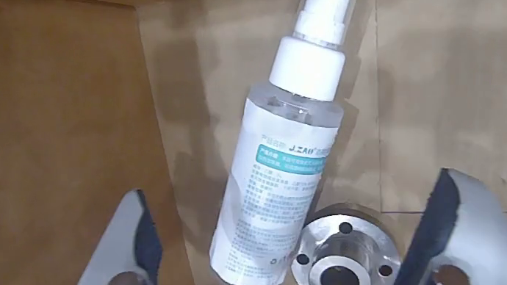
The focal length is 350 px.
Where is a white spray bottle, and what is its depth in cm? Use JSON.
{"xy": [291, 123], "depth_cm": 12.9}
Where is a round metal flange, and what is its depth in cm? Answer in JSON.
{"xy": [347, 263], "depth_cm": 15.8}
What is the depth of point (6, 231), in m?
0.114
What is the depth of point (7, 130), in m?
0.114
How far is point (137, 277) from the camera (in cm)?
8.9
